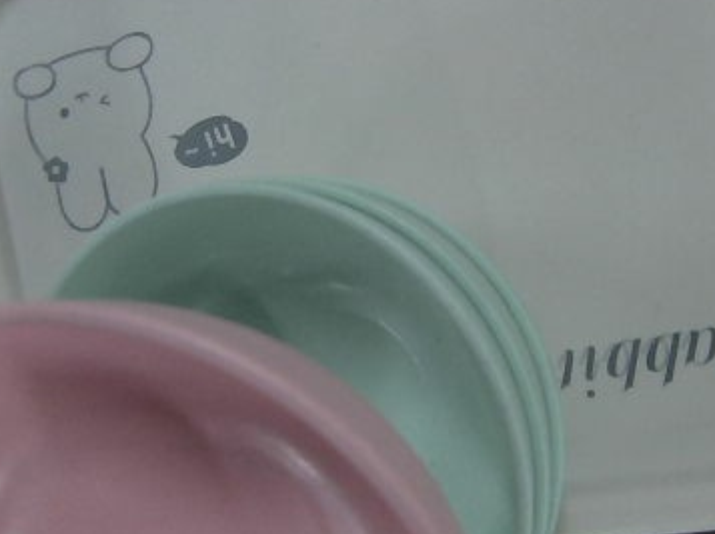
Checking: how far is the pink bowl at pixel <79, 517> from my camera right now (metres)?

Depth: 0.205 metres.

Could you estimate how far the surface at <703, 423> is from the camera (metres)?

0.266 metres.

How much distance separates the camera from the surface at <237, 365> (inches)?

Depth: 7.7 inches.

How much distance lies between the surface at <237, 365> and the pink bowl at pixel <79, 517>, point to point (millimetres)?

I get 48 millimetres.

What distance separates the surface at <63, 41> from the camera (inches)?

Estimated at 13.1 inches.

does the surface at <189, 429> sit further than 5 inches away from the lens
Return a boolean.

True

